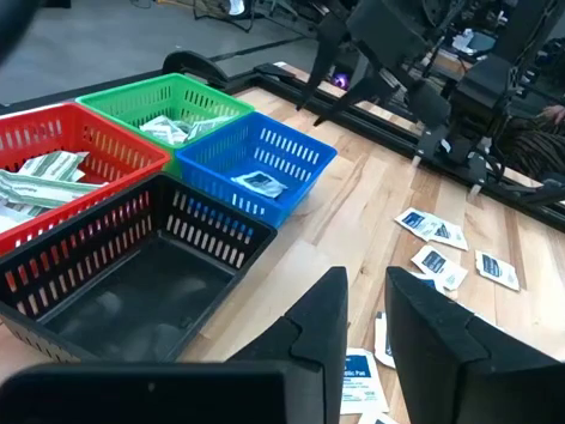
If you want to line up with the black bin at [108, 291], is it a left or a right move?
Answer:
To center on the black bin, the arm must translate left.
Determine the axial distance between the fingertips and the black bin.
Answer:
Along the tool axis, the black bin sits beyond the tool tip by 14.0 cm.
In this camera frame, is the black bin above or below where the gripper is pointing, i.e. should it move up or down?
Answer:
In my own camera frame, to point at the black bin I have to go down.
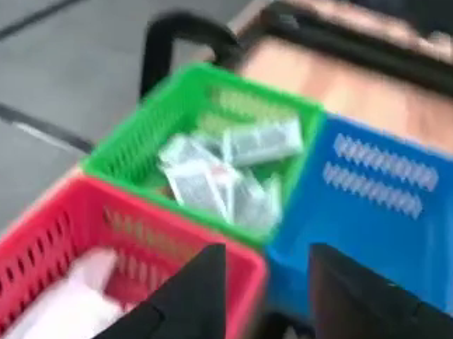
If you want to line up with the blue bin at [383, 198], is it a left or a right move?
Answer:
To center on the blue bin, the arm must translate right.
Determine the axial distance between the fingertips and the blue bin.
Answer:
Along the tool axis, the blue bin sits beyond the tool tip by 22.8 cm.
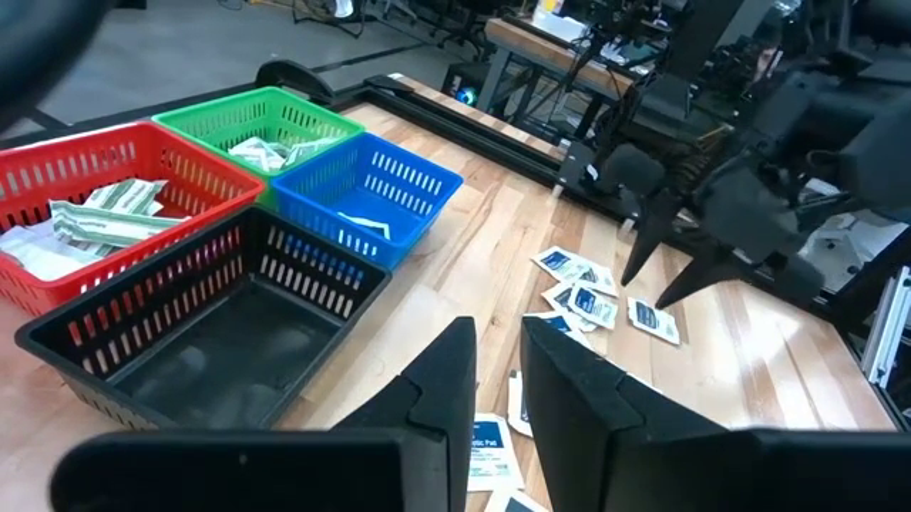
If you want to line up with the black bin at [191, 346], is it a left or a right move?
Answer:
To center on the black bin at [191, 346], the arm must translate left.
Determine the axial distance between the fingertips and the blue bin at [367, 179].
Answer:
Along the tool axis, the blue bin at [367, 179] sits beyond the tool tip by 37.3 cm.
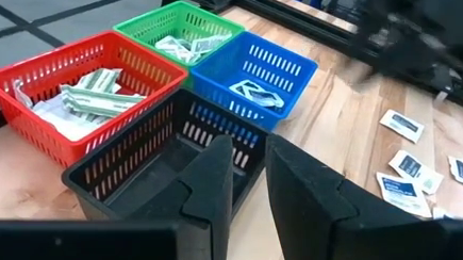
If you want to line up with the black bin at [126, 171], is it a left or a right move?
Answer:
To center on the black bin, the arm must translate left.
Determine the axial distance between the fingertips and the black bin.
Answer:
Along the tool axis, the black bin sits beyond the tool tip by 15.7 cm.
